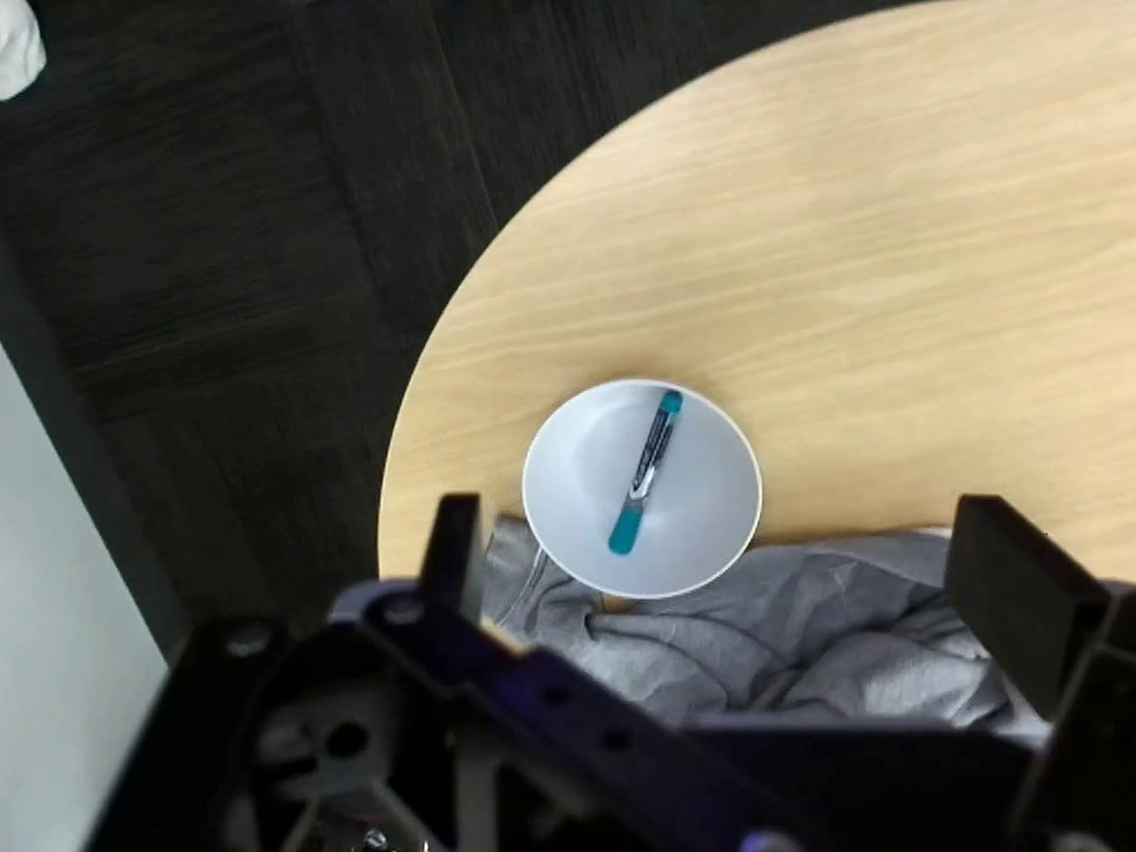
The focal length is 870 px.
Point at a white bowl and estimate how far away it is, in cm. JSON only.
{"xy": [587, 441], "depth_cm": 67.3}
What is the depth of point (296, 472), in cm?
155.3
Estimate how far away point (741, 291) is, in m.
0.623
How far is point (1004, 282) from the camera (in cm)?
59.4
